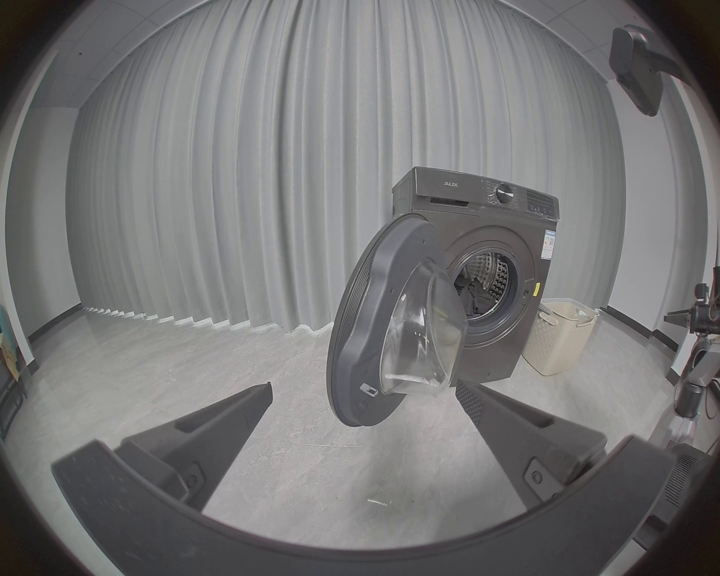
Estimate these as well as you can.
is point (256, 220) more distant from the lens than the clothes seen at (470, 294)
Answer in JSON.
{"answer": true}
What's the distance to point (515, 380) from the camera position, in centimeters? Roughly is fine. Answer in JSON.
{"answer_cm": 75}
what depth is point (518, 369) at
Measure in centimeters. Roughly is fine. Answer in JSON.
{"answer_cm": 81}
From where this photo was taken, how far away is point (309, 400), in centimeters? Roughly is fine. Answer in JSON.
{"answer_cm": 72}
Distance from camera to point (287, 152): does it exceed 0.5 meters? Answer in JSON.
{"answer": true}
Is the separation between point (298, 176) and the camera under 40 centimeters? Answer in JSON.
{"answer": false}
